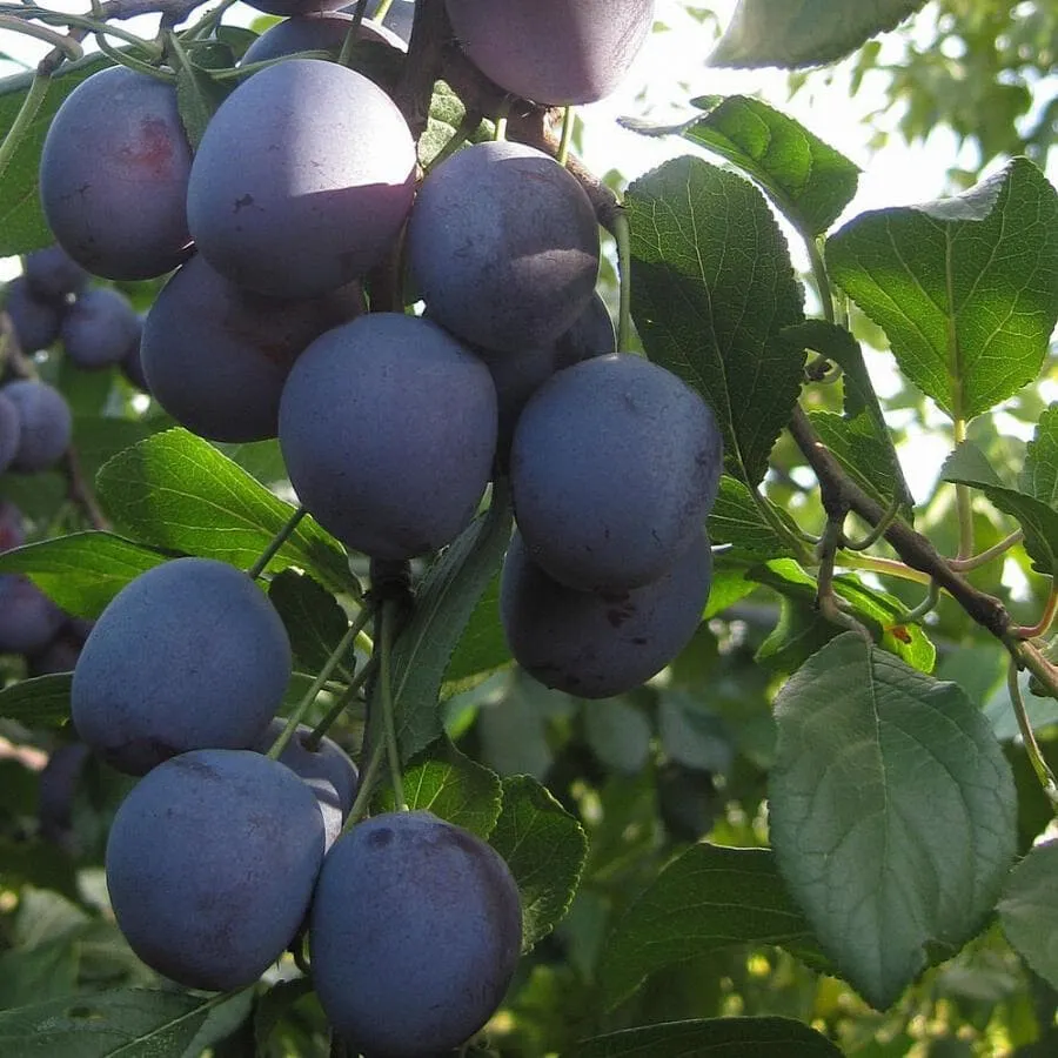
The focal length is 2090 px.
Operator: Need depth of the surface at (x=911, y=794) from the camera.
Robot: 0.326m.
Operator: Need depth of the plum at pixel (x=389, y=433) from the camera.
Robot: 0.317m.
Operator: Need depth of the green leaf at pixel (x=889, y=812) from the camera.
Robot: 0.322m.
